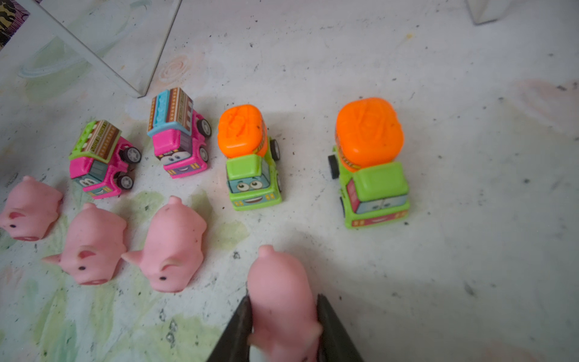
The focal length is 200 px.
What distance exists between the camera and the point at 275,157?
0.422ft

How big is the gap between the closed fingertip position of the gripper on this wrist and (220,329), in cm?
4.2

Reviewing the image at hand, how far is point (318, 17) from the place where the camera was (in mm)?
171

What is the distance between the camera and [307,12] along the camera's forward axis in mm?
178

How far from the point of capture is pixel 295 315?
0.080 meters

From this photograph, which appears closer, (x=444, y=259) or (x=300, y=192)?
(x=444, y=259)

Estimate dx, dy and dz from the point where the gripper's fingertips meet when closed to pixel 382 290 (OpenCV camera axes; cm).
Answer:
(4.7, -0.7, 0.0)

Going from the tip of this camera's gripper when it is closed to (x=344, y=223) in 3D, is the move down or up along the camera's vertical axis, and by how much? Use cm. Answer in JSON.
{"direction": "up", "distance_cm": 3.4}

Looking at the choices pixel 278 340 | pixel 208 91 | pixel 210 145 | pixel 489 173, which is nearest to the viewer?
pixel 278 340

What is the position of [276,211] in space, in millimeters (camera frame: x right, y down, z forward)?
(-5, 12, 123)

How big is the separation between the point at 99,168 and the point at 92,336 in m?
0.105

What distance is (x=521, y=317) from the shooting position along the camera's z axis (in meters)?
0.079

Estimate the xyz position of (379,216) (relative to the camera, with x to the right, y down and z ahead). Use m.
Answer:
(0.044, 0.011, 0.093)

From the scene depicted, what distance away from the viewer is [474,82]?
115 mm

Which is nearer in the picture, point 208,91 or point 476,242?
point 476,242

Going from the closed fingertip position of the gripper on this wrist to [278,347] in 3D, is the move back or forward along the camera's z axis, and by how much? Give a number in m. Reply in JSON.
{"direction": "back", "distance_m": 0.017}

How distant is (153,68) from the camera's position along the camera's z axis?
21.9 cm

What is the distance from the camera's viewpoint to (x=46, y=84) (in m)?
0.289

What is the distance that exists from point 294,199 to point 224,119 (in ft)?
0.190

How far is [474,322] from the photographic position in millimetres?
82

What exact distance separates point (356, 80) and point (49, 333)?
0.888ft

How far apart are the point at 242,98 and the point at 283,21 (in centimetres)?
8.2

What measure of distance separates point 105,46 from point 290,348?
1.297ft

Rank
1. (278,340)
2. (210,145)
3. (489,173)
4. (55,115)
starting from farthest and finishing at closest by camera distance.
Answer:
1. (55,115)
2. (210,145)
3. (489,173)
4. (278,340)

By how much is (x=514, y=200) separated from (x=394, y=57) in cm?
10.2

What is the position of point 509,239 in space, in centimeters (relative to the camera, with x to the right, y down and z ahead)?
(9.8, 2.0, 8.8)

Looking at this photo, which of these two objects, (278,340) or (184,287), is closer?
(278,340)
